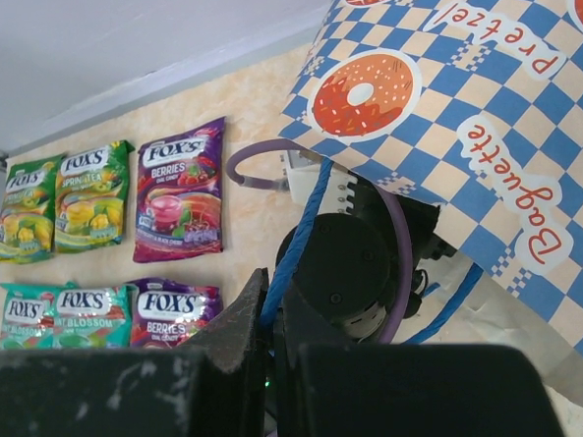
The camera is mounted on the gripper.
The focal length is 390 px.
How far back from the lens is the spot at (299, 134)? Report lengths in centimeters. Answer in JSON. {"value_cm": 20.0}
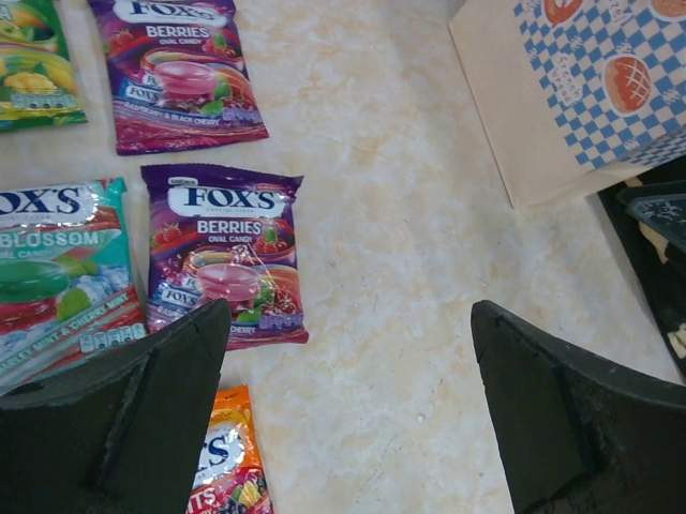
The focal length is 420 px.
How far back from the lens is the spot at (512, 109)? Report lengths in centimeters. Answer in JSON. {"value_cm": 50.6}
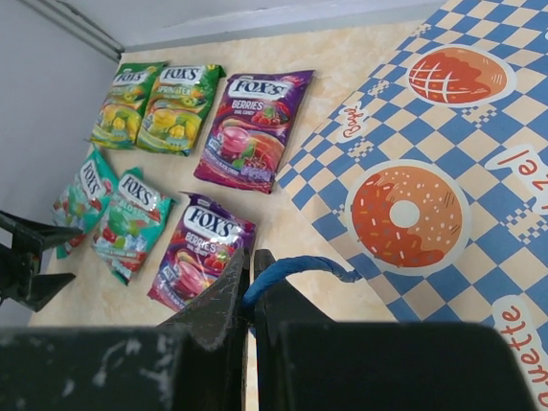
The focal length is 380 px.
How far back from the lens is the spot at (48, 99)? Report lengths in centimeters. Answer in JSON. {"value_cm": 69.4}
